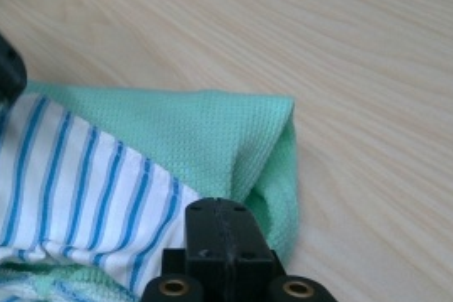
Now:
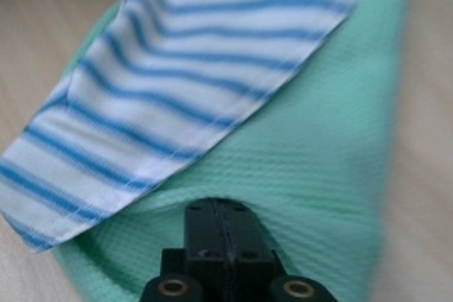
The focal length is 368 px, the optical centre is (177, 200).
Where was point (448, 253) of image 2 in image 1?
hidden
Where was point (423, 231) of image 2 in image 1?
hidden
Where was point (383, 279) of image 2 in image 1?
hidden
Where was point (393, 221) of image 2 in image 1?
hidden
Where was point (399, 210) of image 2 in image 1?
hidden
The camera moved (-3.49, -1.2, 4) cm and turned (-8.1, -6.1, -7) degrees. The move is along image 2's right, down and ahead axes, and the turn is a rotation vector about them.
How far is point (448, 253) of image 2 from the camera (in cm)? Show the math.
Same point in image 1: hidden, so can't triangulate
Depth by eye ≈ 11.7 cm
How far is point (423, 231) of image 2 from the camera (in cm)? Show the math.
Same point in image 1: hidden, so can't triangulate
Depth by eye ≈ 12.1 cm
